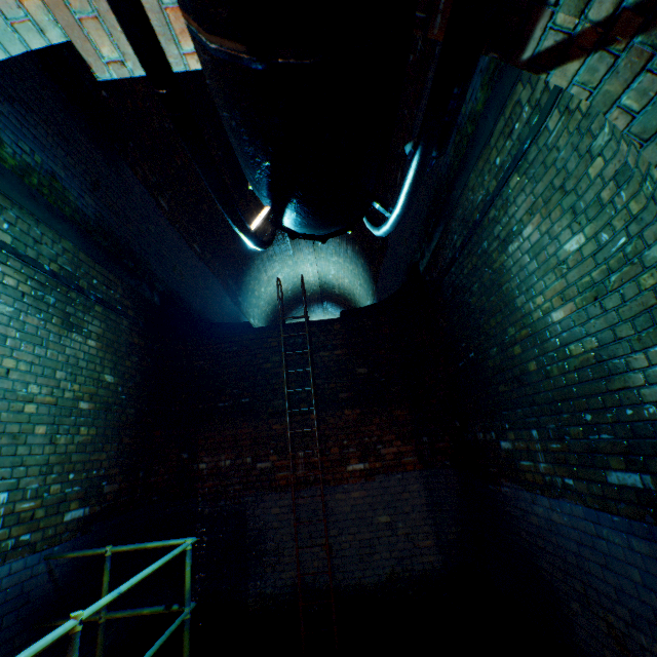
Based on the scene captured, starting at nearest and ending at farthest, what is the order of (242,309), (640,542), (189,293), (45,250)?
(640,542)
(45,250)
(189,293)
(242,309)

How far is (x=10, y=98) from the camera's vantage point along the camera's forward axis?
327 cm

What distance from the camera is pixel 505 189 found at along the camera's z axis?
2926 millimetres

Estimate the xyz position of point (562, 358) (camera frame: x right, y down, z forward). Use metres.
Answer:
(1.75, 0.23, 2.46)

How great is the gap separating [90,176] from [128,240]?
0.97 meters

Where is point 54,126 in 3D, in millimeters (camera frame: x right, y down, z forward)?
(-3164, -2333, 3799)

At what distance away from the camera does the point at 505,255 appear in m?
3.05

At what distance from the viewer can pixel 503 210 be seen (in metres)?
3.00

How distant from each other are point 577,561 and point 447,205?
12.4 feet

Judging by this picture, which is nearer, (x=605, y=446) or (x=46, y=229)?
(x=605, y=446)

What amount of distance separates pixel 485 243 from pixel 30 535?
5108 mm

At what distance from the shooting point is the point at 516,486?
3.32 metres

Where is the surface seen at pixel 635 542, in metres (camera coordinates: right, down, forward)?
(1.88, 1.31, 2.00)

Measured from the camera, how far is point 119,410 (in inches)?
171

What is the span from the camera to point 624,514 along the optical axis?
81.2 inches

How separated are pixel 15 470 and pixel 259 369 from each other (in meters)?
3.25

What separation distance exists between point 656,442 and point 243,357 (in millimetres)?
5150

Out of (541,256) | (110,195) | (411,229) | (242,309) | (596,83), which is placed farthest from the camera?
(242,309)

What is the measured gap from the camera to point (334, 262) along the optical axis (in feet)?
43.1

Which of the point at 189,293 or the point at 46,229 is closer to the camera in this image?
the point at 46,229

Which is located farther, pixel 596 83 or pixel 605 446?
pixel 605 446

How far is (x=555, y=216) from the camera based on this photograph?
2354 mm

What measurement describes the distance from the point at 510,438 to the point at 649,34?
3179mm
